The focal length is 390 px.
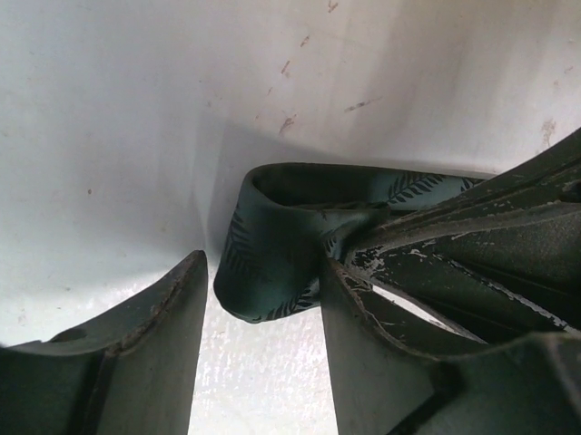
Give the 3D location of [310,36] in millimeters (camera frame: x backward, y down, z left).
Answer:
(-139, -65, -7)

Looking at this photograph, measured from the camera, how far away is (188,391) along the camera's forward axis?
11.2cm

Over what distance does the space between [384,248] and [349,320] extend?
5.3 centimetres

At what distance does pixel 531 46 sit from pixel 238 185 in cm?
15.3

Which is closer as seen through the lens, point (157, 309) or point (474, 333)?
point (157, 309)

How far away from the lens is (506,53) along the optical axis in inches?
7.15

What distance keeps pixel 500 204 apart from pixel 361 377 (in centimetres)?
7.2

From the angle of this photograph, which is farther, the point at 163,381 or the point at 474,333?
the point at 474,333

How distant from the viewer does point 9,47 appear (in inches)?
4.05

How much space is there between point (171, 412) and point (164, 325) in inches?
0.91

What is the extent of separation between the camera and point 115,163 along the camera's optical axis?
0.414 ft

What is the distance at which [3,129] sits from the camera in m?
0.11

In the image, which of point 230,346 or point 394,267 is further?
point 230,346

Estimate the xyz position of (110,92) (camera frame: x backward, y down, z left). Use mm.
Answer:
(-118, -39, 56)

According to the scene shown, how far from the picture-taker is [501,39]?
178 mm

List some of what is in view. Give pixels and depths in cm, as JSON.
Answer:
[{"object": "tabletop", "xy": [15, 136], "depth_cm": 11.1}]

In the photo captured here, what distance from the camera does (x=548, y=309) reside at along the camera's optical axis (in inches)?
4.88

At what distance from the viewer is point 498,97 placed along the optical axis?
0.19 meters
